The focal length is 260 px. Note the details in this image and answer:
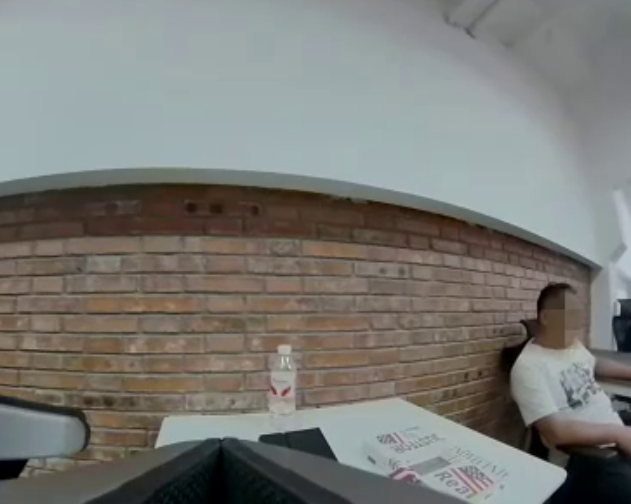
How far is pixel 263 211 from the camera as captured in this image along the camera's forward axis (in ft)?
2.729

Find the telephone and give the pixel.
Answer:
(299,444)

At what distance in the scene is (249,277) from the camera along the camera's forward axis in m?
0.767

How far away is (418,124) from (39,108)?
4.102ft

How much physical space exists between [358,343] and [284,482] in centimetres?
86.3

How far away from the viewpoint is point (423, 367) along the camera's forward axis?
98.1 cm

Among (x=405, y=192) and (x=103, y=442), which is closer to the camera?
(x=103, y=442)

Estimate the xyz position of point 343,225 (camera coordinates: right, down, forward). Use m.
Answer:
(0.094, -0.091, 0.941)

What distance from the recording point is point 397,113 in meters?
0.979

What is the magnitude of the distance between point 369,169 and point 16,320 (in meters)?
1.189

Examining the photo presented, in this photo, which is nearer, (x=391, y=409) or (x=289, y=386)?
(x=289, y=386)

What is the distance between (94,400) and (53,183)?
661mm

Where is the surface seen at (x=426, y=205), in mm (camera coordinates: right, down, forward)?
(405, -171, 1010)

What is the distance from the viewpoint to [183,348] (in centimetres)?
63.9

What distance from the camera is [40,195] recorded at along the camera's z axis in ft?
1.787

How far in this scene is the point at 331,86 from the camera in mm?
881

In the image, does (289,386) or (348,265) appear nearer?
(289,386)

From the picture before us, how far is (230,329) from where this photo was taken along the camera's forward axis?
0.709 m
